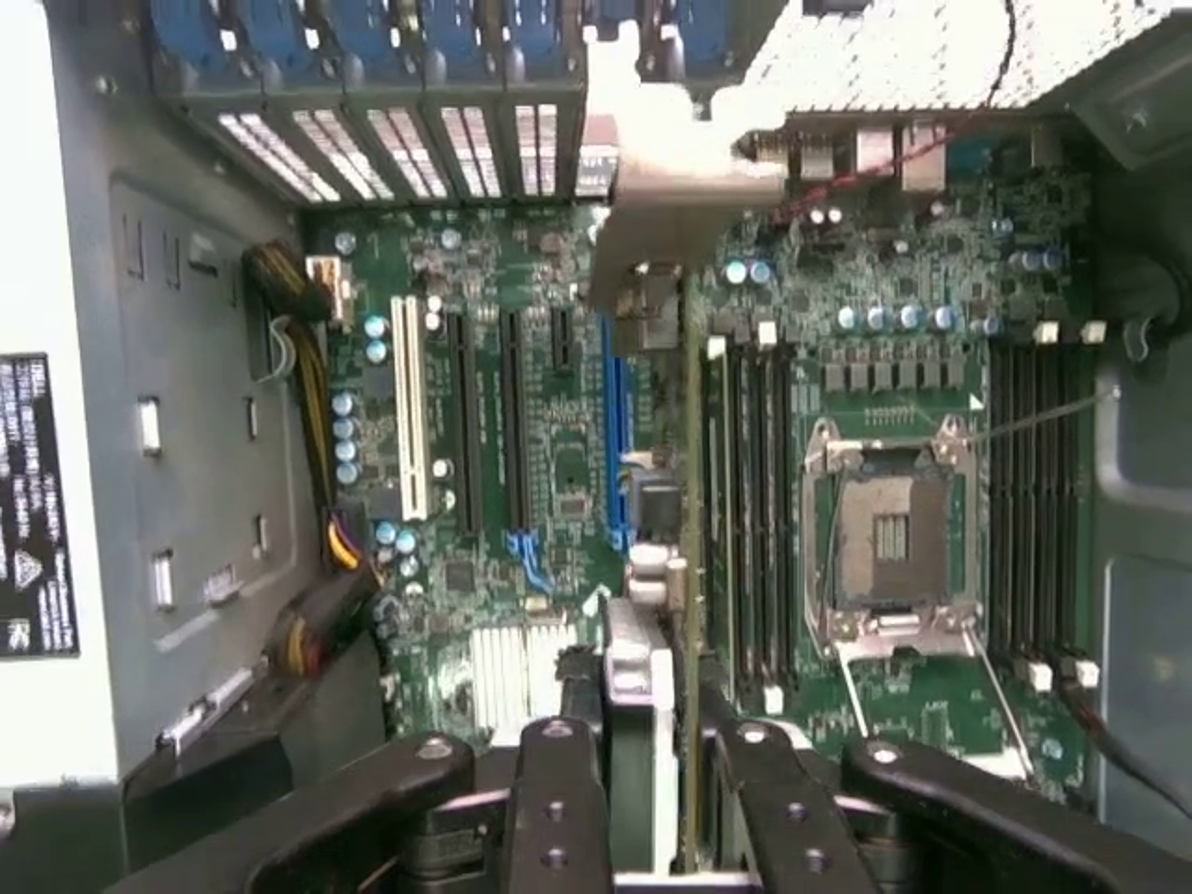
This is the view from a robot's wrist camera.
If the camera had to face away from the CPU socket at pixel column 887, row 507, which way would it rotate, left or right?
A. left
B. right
A. left
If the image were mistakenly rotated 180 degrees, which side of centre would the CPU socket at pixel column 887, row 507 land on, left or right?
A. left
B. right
A. left
